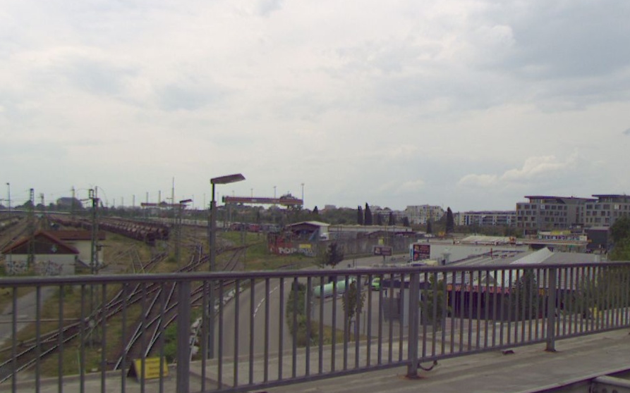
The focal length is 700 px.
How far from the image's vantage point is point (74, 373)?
137 ft

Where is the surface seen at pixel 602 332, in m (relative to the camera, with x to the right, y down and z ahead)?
(3.91, 1.78, 9.19)

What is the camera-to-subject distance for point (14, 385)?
39.6 metres

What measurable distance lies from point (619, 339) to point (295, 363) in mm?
38585

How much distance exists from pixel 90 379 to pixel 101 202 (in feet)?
53.4

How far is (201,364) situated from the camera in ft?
143

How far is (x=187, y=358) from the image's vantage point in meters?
44.9

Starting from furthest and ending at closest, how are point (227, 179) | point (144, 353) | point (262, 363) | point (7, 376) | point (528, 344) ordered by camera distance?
point (144, 353) → point (262, 363) → point (7, 376) → point (227, 179) → point (528, 344)

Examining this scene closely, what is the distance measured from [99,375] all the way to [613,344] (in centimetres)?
3867

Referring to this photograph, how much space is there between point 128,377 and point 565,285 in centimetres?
3777

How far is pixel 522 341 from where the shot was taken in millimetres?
7422

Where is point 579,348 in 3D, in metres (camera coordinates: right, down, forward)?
(3.04, 1.68, 7.78)

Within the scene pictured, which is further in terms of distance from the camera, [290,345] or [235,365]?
[290,345]

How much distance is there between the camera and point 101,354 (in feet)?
154

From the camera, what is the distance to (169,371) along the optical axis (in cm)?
4309

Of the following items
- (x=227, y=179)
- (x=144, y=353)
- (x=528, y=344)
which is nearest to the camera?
(x=528, y=344)

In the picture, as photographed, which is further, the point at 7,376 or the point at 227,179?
the point at 7,376

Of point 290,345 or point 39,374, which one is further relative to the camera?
point 290,345

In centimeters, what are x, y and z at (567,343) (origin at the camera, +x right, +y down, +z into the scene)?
(306, 171, 819)

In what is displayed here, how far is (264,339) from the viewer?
178ft

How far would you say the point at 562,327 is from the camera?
379 inches

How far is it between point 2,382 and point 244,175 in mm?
30262

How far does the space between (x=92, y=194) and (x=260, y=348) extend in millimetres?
16196
